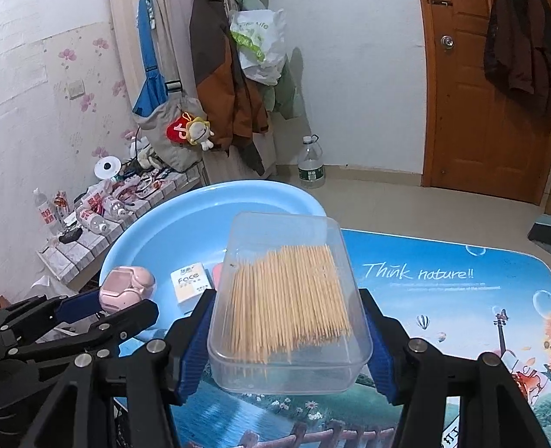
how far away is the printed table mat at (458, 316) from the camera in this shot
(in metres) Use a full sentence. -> From where the picture was taken, the printed table mat at (458, 316) is about 0.231 m away.
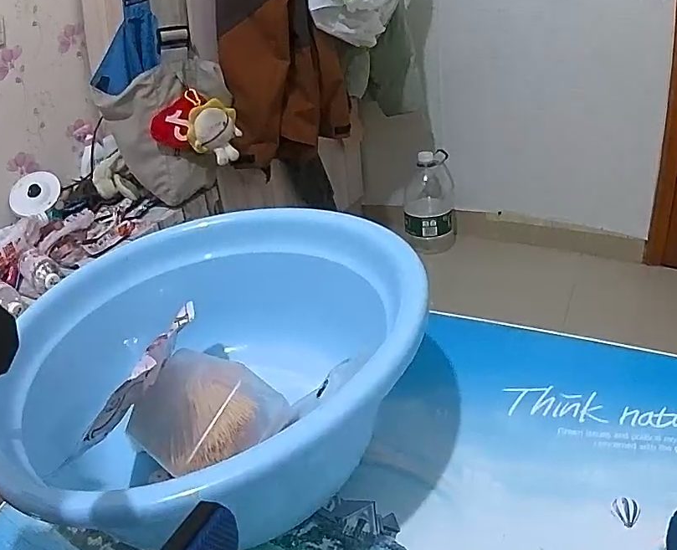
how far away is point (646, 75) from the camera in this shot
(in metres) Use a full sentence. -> From where the picture was taken, point (646, 75) is about 1.216 m away.
